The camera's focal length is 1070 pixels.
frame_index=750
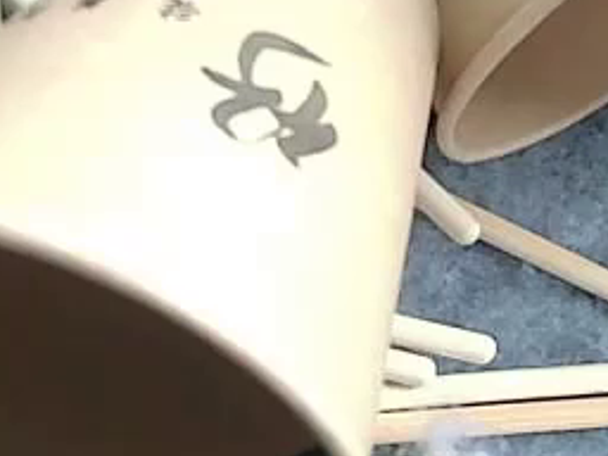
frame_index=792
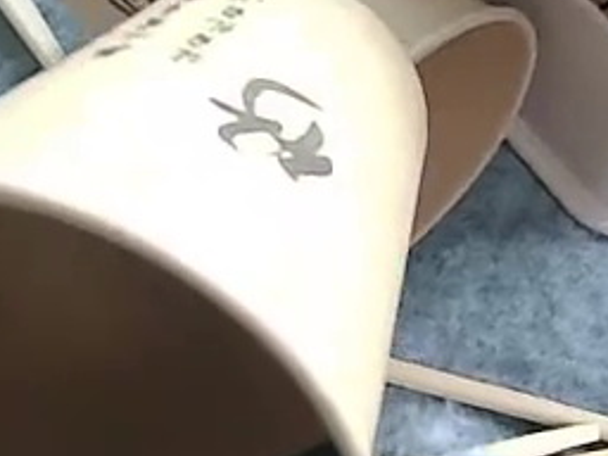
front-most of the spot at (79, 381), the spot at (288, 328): The spot at (288, 328).
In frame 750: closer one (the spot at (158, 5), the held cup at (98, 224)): The held cup at (98, 224).
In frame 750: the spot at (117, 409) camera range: 6.2 inches.
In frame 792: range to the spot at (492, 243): 10.3 inches.
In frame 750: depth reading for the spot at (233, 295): 4.0 inches.
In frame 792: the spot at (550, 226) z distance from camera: 10.4 inches.
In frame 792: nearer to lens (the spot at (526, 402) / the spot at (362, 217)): The spot at (362, 217).
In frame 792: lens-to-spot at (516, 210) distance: 10.5 inches.
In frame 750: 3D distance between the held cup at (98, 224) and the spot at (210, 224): 0.4 inches.
